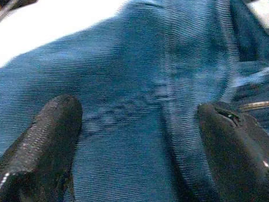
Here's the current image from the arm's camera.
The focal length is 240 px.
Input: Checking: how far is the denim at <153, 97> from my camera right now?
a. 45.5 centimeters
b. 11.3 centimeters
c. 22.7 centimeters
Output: b.
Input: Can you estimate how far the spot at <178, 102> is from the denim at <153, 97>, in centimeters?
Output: 1.2 centimeters
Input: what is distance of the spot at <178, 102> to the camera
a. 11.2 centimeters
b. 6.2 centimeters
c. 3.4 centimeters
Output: a.
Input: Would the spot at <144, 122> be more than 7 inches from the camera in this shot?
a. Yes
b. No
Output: b.
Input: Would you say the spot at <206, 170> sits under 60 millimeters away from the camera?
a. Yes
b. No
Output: b.
